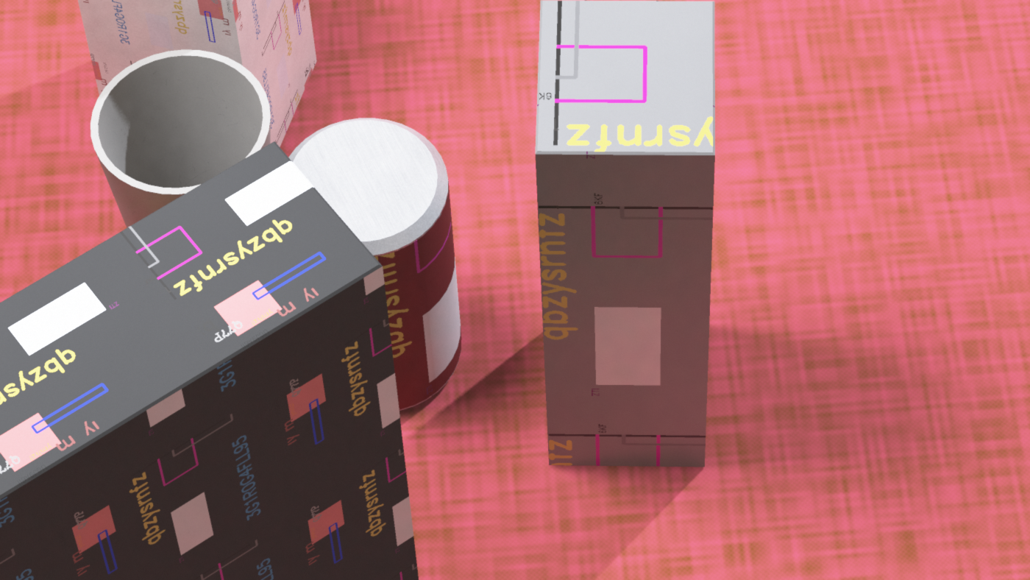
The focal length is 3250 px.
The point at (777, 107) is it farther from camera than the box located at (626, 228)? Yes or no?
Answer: yes
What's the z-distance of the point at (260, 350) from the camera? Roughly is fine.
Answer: Estimated at 1.0 m.
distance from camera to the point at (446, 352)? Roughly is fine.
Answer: I'd estimate 1.3 m.
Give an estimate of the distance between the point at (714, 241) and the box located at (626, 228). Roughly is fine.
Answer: I'd say 0.2 m.
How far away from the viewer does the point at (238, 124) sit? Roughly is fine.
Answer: Somewhere near 1.3 m.
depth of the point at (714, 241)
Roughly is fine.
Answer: About 1.4 m.
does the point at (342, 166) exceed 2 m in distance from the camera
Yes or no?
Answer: no
